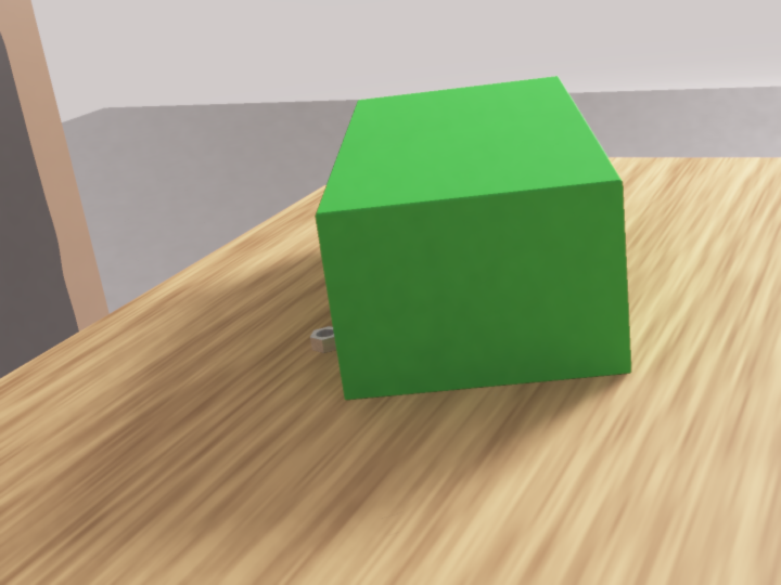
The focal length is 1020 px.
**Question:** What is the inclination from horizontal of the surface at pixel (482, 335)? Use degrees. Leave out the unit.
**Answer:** 90

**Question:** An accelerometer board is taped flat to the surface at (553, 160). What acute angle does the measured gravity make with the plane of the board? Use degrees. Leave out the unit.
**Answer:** 90

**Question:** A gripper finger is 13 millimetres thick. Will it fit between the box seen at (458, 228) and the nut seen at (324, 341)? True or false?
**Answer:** false

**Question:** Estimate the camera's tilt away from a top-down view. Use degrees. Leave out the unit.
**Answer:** 69

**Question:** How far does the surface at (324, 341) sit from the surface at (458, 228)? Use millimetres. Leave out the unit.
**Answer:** 104

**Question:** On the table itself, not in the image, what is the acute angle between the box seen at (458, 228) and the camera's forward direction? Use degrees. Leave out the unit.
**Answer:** 5

